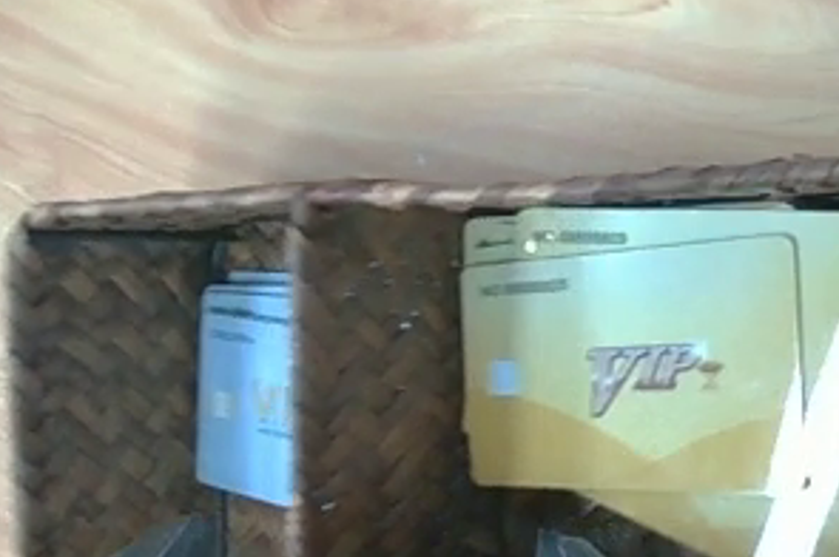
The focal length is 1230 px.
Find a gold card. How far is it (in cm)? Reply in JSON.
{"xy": [627, 379], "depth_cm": 27.6}
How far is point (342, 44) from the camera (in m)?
0.351
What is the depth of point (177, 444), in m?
0.381
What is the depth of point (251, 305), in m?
0.369
